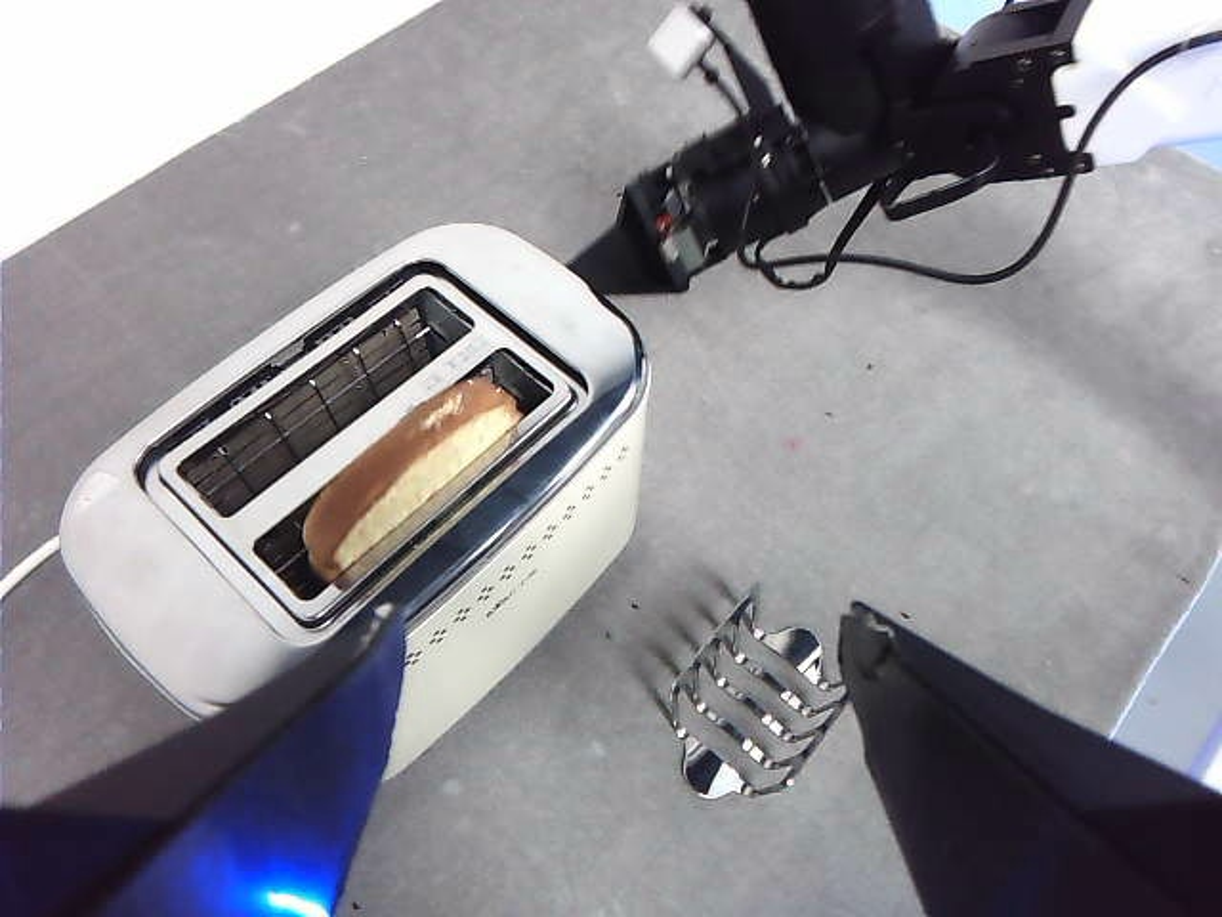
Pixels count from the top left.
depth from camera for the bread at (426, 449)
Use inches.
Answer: About 13 in from the camera.
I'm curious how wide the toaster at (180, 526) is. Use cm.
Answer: The toaster at (180, 526): about 25 cm.
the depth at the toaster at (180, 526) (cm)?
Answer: The camera is 35 cm from the toaster at (180, 526).
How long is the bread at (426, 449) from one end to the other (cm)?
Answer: Roughly 9 cm.
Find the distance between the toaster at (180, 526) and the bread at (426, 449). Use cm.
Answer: The distance is about 11 cm.
